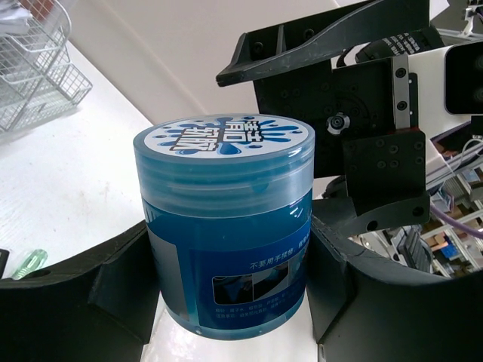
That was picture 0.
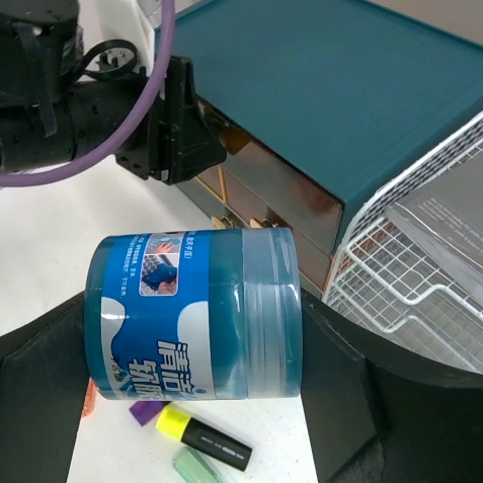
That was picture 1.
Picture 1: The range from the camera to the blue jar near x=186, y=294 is 119 mm.
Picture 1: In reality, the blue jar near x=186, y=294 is 66 mm wide.
